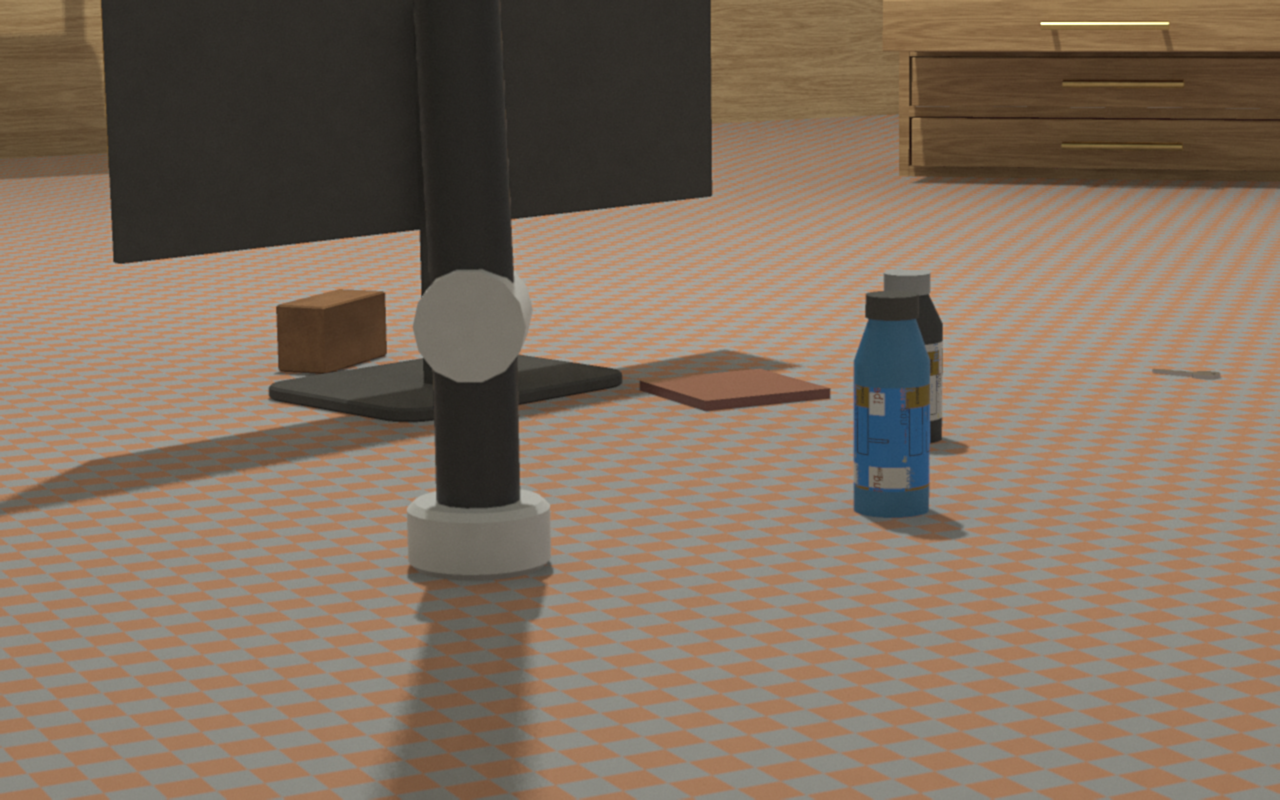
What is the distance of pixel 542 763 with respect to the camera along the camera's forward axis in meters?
1.051

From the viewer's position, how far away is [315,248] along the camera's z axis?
2.834 metres

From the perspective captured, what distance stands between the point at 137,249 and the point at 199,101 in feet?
0.351

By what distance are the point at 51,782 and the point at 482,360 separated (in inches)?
14.82

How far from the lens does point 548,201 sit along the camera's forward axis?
6.463 ft

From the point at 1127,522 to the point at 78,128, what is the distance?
9.674ft

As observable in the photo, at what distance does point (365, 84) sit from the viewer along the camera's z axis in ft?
6.012

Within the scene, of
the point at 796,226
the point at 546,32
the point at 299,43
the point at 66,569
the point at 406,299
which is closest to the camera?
the point at 66,569

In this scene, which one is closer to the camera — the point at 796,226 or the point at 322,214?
the point at 322,214

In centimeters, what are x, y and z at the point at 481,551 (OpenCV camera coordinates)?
(-8.1, 7.7, 134.7)

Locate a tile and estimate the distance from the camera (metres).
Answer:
[734,389], 1.870 metres

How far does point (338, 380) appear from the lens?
6.286 feet

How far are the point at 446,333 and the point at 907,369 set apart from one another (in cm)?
28.3

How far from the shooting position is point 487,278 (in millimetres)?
1329

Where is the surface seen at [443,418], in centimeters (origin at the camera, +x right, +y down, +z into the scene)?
(-10.1, 0.9, 135.8)

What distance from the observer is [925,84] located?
3.552 metres

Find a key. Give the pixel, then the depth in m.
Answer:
(1194, 375), 1.936 m

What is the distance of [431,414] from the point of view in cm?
180.2
